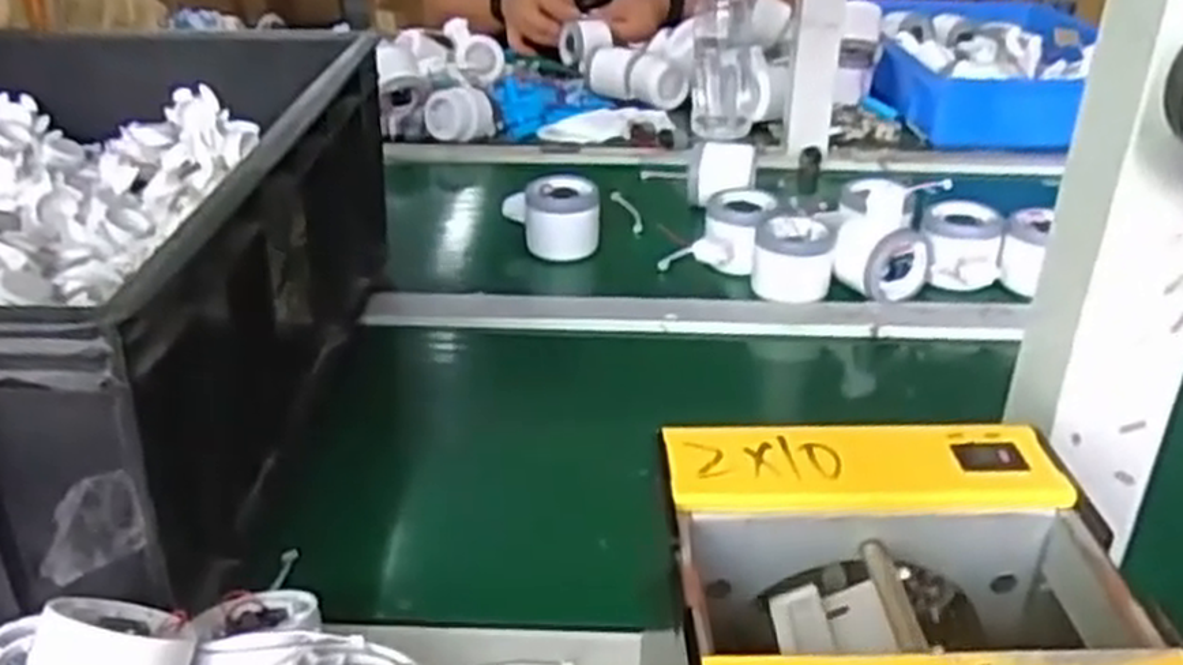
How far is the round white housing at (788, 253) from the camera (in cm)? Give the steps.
Opposite edges: (793, 215), (793, 303)
Actual span: about 6.7 cm
Span in the image = 303 - 215 = 88 px
Focal length: about 1070 px
Distance = focal length * actual span / span in the image = 1070 * 6.7 / 88 = 81.5 cm
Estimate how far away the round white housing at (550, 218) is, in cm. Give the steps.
Opposite edges: (501, 210), (600, 210)
Actual span: about 8.0 cm
Span in the image = 600 - 501 = 99 px
Distance = focal length * actual span / span in the image = 1070 * 8.0 / 99 = 86.5 cm
